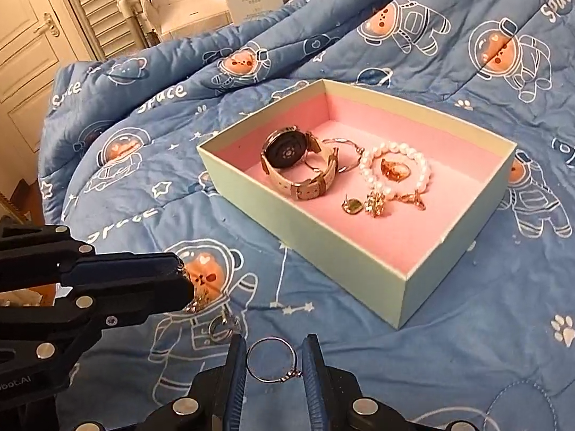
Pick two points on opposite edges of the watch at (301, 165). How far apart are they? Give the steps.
Real size ≈ 6.4 cm
Opposite edges: (263, 146), (333, 181)
Size in pixels = √((333 − 263)² + (181 − 146)²) = 78 px
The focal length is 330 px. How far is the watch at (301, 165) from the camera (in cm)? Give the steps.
Distance = focal length × real size / size in pixels = 330 × 6.4 / 78 = 27.1 cm
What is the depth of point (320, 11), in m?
0.327
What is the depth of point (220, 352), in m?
0.183
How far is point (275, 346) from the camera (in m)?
0.180
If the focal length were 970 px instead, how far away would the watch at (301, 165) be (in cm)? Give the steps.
Distance = focal length × real size / size in pixels = 970 × 6.4 / 78 = 79.6 cm
